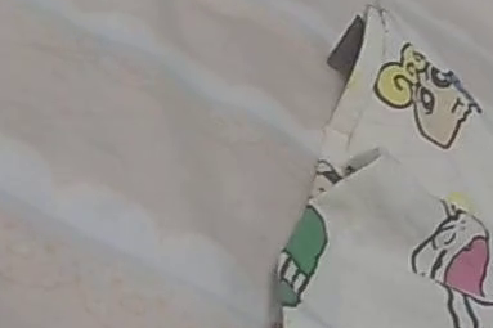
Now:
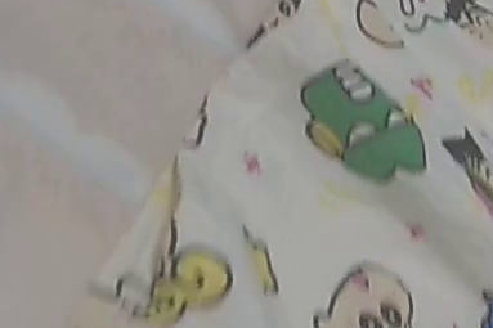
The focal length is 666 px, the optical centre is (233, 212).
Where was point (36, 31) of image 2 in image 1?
out of view
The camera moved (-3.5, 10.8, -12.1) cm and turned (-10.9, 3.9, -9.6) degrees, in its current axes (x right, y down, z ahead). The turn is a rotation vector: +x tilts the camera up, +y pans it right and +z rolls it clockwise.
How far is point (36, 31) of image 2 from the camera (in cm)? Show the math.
Same point in image 1: out of view, so can't triangulate
Depth ≈ 19.6 cm
